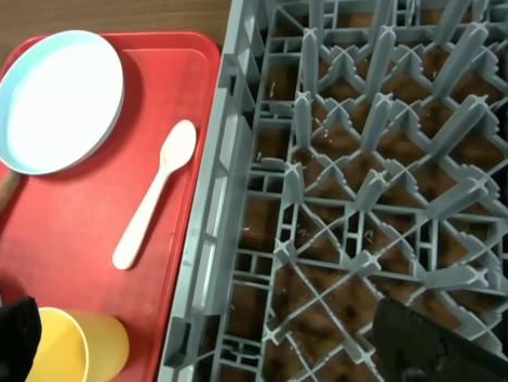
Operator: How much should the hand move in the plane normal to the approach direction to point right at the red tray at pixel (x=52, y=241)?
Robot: 17cm left and 14cm down
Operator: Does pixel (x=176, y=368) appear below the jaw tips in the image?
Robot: Yes
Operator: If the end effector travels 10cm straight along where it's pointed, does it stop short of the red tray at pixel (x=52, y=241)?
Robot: Yes
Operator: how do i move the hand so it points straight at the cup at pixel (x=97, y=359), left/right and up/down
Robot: 8cm left and 15cm down
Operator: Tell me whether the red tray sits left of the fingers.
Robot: Yes
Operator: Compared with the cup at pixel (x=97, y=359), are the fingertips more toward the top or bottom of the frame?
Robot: Top
